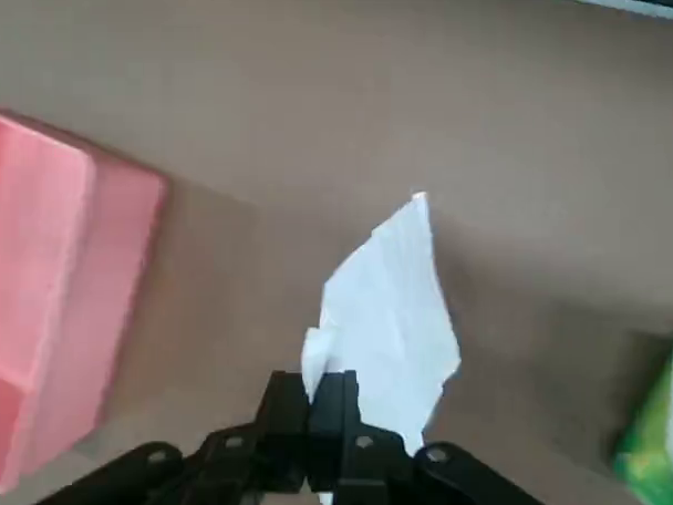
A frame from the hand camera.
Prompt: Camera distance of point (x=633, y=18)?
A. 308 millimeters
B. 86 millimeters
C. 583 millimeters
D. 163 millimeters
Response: A

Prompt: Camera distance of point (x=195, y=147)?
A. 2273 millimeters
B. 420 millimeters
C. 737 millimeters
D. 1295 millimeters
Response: B

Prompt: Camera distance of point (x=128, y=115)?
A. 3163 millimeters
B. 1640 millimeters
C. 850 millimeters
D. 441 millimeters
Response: D

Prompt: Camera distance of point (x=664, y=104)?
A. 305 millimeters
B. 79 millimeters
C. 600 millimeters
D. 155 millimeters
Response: A

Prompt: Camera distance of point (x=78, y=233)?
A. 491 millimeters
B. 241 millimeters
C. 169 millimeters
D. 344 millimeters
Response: D

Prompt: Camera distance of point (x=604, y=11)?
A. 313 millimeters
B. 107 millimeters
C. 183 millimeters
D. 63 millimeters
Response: A

